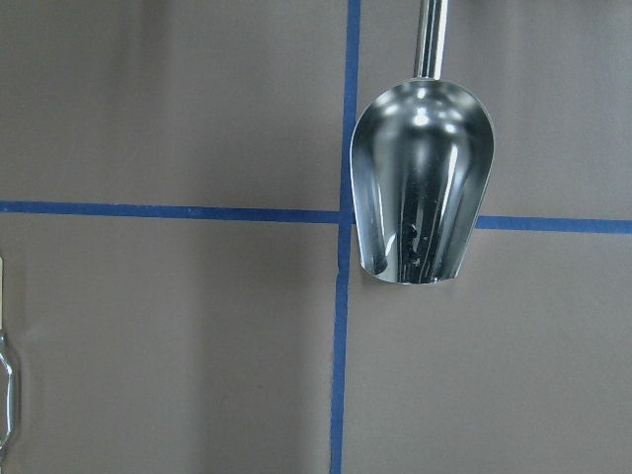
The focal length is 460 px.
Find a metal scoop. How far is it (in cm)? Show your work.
Pixel: (422, 177)
Endpoints: (352, 142), (494, 142)
Size in the image = 494 - 352 = 142 px
True size ≈ 9.5 cm
Distance from the camera = focal length · true size / size in the image = 460 · 9.5 / 142 = 30.8 cm
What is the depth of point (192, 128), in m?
0.369
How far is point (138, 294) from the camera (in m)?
0.376
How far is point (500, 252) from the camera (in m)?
0.347
